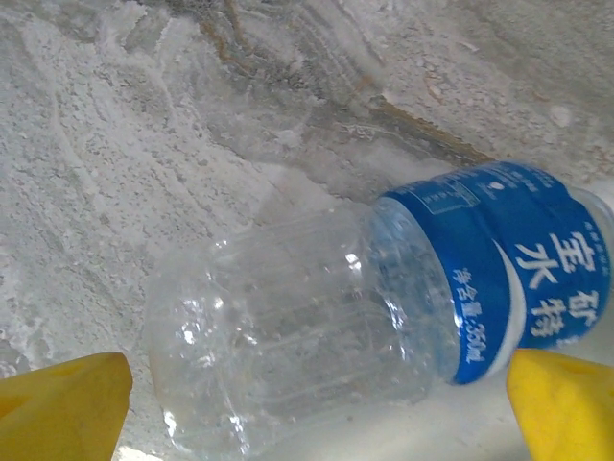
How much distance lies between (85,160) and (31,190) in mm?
23

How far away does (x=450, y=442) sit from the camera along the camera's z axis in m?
0.148

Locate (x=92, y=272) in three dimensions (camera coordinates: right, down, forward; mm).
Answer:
(-82, 15, 141)

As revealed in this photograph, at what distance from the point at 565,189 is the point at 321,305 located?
0.087 m

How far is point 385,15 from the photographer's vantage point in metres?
0.170

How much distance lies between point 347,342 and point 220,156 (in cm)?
8.8

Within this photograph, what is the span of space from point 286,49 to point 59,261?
0.125 metres

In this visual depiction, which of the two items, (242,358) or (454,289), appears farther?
(242,358)

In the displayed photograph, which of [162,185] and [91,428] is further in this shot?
[162,185]

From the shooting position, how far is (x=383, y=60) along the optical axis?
0.167 m

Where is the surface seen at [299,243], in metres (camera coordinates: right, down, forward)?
(-0.005, 0.005, 0.149)

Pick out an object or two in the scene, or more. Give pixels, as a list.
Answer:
- clear bottle (288, 355)

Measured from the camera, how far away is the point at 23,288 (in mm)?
137

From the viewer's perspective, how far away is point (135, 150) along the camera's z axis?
0.487 feet

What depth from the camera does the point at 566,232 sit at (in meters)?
0.097

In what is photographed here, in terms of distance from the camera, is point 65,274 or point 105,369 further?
point 65,274

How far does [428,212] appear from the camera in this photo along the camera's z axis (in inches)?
3.97

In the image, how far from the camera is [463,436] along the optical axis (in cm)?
14.9
